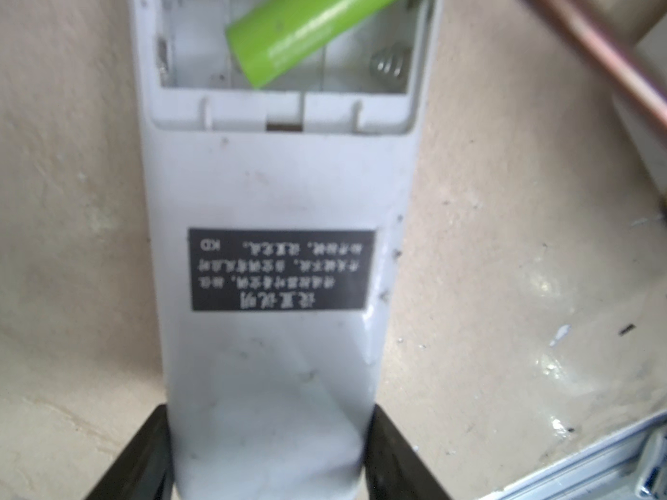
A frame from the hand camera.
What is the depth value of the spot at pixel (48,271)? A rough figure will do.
71 millimeters
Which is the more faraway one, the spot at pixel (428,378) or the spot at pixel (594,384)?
the spot at pixel (594,384)
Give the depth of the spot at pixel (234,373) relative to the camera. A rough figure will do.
70 millimeters
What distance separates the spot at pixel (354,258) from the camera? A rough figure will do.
68 millimeters
